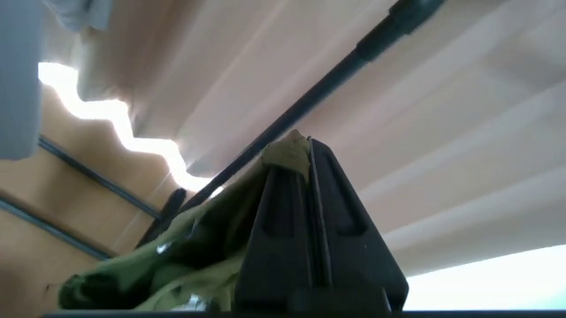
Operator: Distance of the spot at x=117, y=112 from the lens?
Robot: 0.831 m.
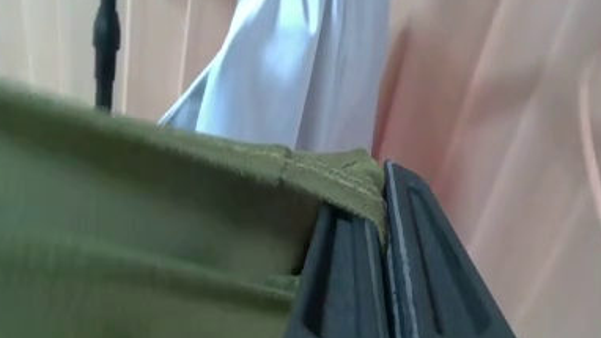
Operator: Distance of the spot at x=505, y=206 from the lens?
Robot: 0.642 m.
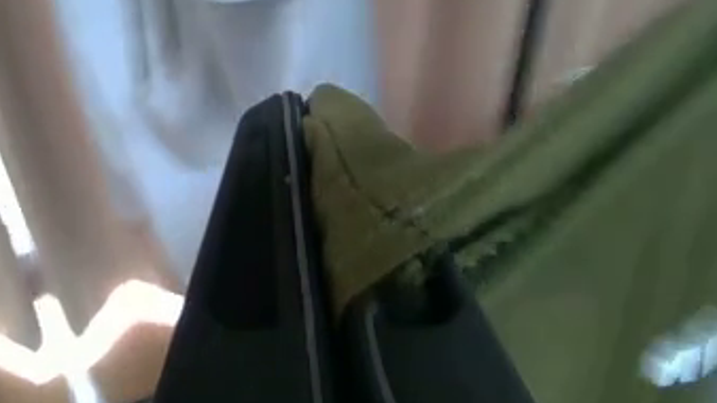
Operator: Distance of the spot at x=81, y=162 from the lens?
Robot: 0.907 m.
